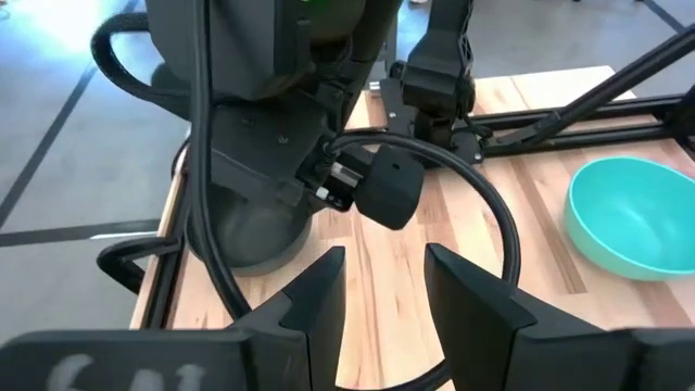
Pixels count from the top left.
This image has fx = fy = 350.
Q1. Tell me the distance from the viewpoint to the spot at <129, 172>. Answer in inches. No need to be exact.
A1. 69 inches.

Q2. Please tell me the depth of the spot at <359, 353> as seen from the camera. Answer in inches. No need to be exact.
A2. 15 inches.

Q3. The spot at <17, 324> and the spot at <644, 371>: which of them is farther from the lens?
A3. The spot at <17, 324>.

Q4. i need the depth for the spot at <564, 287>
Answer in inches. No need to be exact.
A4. 16 inches.

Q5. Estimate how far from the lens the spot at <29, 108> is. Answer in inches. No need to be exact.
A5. 85 inches.

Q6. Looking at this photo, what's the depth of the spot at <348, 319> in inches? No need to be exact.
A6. 16 inches.

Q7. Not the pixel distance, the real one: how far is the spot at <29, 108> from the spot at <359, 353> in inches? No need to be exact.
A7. 109 inches.

